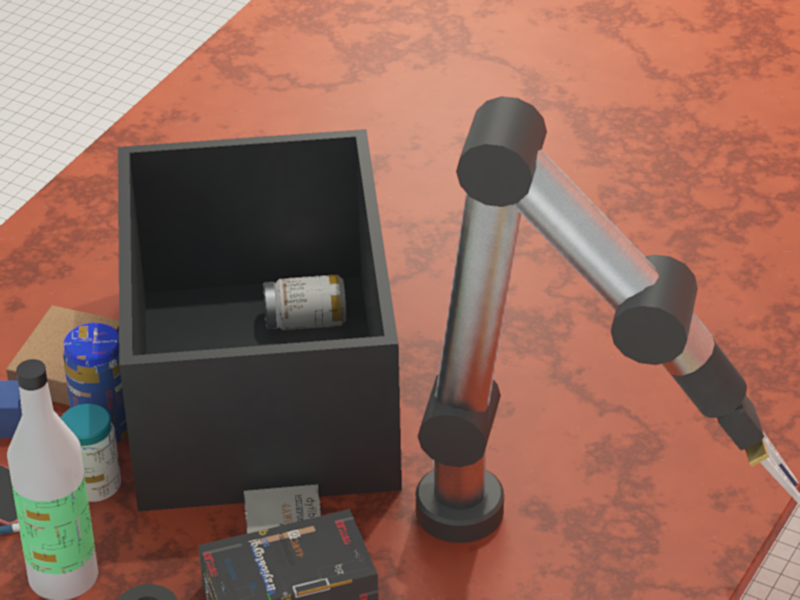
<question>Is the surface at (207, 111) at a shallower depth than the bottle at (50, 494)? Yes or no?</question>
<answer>No</answer>
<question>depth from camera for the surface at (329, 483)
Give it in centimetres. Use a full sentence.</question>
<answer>The picture puts the surface at (329, 483) at a depth of 266 cm.</answer>
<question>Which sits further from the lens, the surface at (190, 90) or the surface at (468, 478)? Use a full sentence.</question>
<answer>Between the surface at (468, 478) and the surface at (190, 90), the more distant from the lens is the surface at (190, 90).</answer>
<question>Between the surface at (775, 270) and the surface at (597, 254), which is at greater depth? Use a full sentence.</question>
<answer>Measured from the camera, the farther of the surface at (775, 270) and the surface at (597, 254) is the surface at (775, 270).</answer>
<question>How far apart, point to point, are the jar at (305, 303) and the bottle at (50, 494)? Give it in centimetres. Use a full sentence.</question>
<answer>The bottle at (50, 494) lies at a distance from the jar at (305, 303) of about 51 cm.</answer>
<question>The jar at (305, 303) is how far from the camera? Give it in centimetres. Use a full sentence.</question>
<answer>From the lens, the jar at (305, 303) is about 285 cm away.</answer>
